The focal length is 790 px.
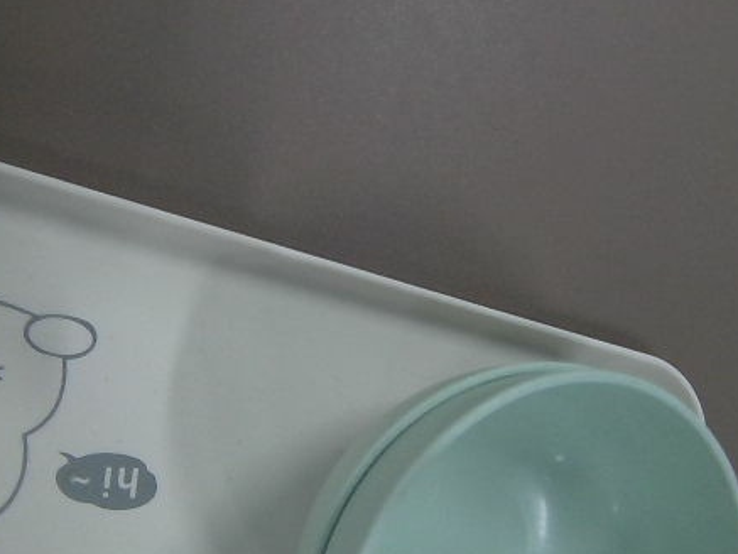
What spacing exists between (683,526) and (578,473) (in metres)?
0.033

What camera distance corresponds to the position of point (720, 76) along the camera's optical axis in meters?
0.307

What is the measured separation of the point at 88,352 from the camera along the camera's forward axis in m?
0.226

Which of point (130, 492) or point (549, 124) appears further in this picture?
point (549, 124)

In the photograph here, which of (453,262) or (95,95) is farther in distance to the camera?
(453,262)

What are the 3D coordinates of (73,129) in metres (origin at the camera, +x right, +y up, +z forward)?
(-0.085, 0.042, 0.225)

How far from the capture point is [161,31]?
0.233 metres

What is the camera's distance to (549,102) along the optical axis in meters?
0.280

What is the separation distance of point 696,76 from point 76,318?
240 millimetres

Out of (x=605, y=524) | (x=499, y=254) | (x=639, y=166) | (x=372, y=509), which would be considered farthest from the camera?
(x=639, y=166)

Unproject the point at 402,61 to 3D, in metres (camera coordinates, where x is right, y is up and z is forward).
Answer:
(0.011, 0.071, 0.260)

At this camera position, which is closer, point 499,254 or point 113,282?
point 113,282

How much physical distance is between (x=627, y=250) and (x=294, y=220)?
127 millimetres

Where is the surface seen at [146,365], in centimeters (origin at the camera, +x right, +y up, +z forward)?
(-6.6, -2.6, 23.2)

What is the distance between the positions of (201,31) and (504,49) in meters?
0.104

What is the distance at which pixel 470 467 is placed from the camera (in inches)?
9.58

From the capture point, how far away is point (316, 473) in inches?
9.87

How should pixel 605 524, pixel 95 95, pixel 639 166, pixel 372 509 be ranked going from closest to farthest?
pixel 372 509 < pixel 95 95 < pixel 605 524 < pixel 639 166

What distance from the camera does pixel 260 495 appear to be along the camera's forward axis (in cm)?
24.5

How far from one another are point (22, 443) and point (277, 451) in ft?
0.244

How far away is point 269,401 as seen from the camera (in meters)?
0.245

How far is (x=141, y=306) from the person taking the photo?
231mm

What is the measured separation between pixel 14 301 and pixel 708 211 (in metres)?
0.248
